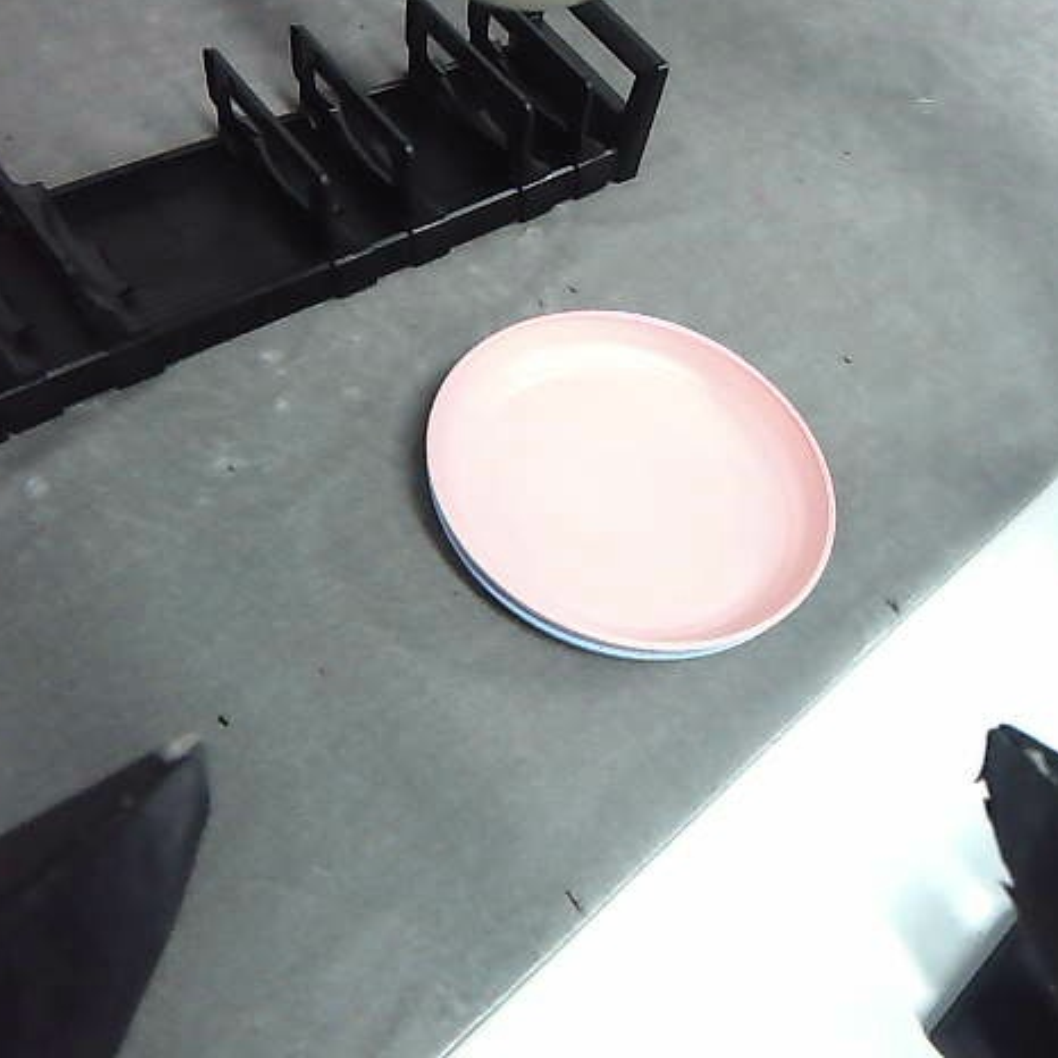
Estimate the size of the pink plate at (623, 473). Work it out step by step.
Actual size ~ 20.3 cm
Edges: (441, 386), (819, 575)
Size in the image = sqrt((819 - 441)**2 + (575 - 386)**2) = 423 px
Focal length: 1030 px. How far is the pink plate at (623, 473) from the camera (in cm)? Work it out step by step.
Distance = focal length * actual size / size in the image = 1030 * 20.3 / 423 = 49.4 cm
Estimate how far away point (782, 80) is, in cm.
73.6
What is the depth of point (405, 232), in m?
0.551
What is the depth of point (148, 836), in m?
0.108
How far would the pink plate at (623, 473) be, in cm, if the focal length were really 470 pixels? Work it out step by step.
Distance = focal length * actual size / size in the image = 470 * 20.3 / 423 = 22.6 cm
